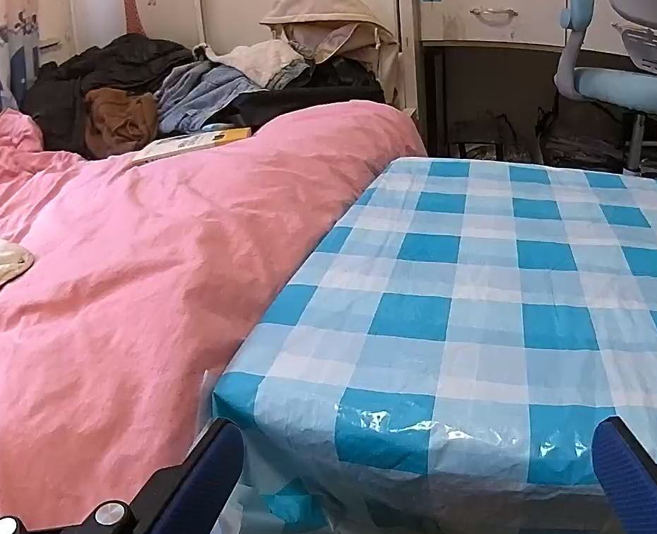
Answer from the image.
How far does the desk chair at x=652, y=46 lie from the point of view of this shot? [centimeters] Digits only. 64
Looking at this photo, what's the depth of the pink duvet at x=122, y=280? [centimeters] Digits only. 37
Determine the additional camera distance of the blue checked plastic cloth at x=546, y=301 over pixel x=272, y=503. [centimeters] Digits only. 4
Could you check if pixel x=374, y=481 is closer to the camera than 35 cm? Reply YES or NO. YES.
Which lies at the greater depth: pixel x=414, y=56 or pixel x=278, y=151? pixel x=414, y=56
